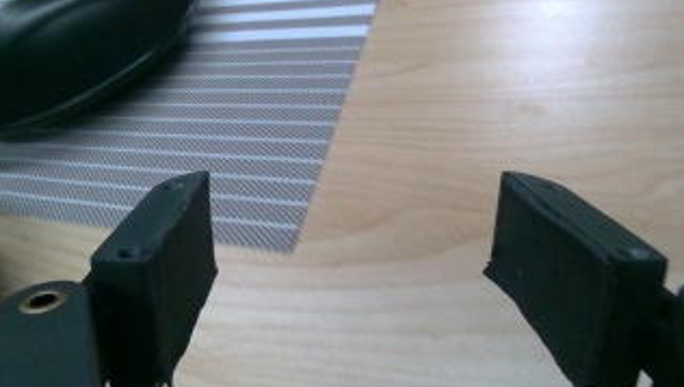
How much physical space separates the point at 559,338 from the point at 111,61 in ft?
1.073

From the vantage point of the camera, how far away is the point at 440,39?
26.5 centimetres

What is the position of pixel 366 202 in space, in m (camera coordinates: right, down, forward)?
(0.011, 0.004, 0.208)

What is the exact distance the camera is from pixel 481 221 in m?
0.191

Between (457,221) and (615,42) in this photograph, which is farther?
(615,42)

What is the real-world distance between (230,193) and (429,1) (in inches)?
6.83

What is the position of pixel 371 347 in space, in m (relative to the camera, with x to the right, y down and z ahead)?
(0.010, 0.054, 0.170)

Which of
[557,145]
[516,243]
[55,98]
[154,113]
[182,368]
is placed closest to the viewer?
[516,243]

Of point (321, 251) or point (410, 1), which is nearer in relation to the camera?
point (321, 251)

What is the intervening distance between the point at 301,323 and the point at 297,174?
7.4 centimetres

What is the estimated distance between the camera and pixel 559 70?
9.16 inches

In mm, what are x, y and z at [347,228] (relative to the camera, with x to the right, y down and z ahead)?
(2, 15, 201)

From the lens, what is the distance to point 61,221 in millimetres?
239

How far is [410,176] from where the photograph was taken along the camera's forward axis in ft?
0.694

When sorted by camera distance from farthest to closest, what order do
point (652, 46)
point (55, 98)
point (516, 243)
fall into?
point (55, 98)
point (652, 46)
point (516, 243)

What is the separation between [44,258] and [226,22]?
0.196 meters

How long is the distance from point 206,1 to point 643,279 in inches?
14.10

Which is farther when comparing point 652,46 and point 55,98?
point 55,98

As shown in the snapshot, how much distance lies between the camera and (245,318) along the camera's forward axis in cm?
18.5

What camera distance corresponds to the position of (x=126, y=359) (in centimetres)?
7.2

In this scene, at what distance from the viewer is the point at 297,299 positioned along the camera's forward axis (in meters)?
0.186

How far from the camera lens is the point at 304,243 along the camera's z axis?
0.201 m

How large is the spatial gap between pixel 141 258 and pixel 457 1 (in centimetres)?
26.8
